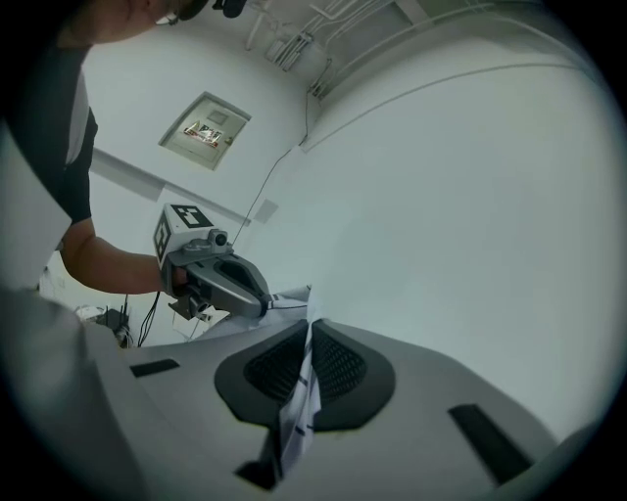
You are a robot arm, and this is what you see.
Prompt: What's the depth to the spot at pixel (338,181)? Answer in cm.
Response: 55.5

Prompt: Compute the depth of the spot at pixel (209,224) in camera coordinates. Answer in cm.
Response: 20.8

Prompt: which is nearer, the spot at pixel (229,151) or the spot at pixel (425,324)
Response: spot at pixel (425,324)

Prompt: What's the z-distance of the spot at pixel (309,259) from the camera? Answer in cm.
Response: 50.5

